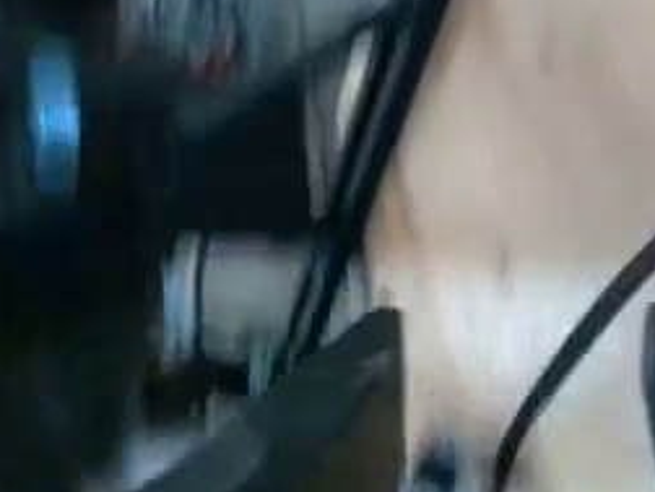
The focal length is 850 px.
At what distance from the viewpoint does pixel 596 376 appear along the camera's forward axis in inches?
14.16

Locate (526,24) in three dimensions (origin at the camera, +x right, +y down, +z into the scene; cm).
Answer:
(11.2, -12.4, 45.6)

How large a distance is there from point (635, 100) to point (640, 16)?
37 millimetres

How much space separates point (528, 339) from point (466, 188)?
0.418 feet

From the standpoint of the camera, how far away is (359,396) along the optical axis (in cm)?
7.6

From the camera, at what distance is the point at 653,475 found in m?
0.316

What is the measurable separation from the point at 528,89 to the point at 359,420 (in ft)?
1.319

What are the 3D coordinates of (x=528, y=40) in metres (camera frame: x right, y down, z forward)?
(0.112, -0.113, 0.450)

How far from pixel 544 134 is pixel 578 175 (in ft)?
0.150

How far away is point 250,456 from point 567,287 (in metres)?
0.345

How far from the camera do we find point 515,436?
0.428 meters

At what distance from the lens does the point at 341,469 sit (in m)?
0.064

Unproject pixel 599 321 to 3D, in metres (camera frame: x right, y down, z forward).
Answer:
(0.120, 0.033, 0.361)

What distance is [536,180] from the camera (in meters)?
0.428

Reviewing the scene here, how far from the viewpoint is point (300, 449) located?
67 millimetres

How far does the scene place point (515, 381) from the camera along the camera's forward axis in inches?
17.05

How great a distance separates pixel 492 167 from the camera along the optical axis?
1.585ft

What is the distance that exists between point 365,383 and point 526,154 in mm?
385
